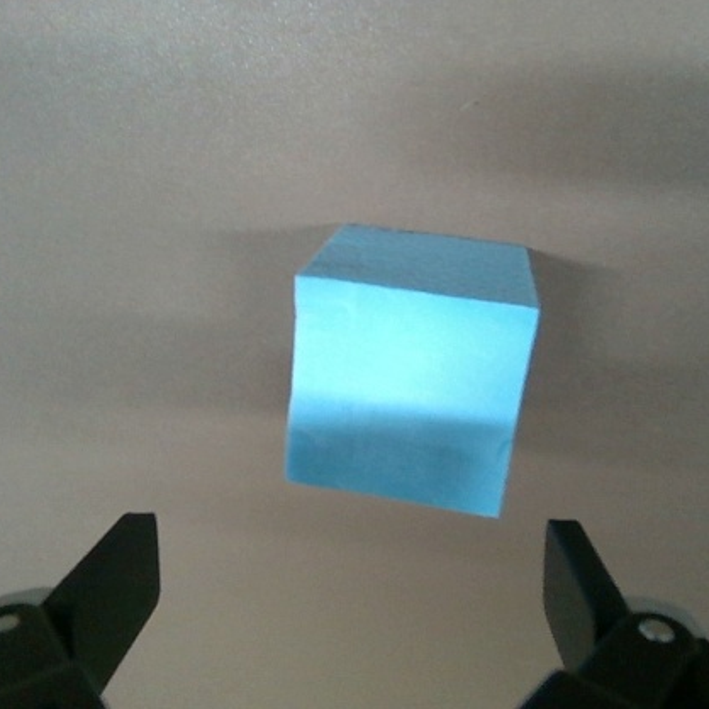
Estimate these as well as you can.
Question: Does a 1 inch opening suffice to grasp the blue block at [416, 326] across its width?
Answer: no

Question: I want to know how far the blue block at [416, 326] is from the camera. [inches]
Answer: roughly 5.9 inches

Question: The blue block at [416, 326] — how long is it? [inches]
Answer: roughly 3.0 inches

